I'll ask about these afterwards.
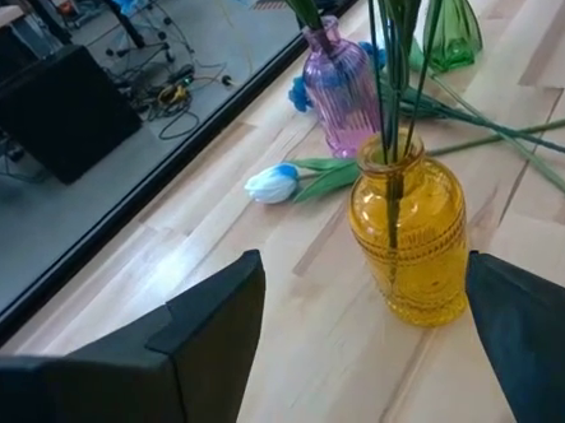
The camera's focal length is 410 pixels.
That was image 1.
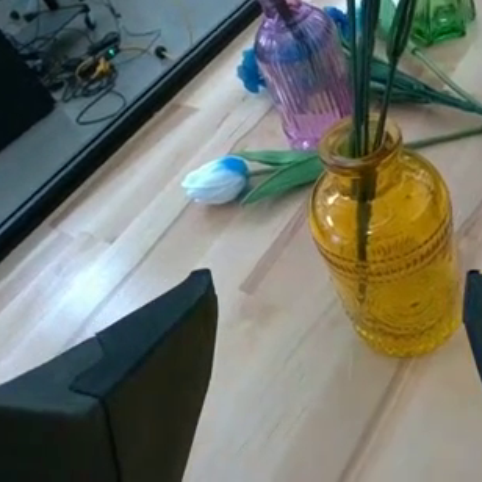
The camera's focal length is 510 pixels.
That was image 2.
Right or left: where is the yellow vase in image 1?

Right.

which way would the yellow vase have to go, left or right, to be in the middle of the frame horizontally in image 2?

Left.

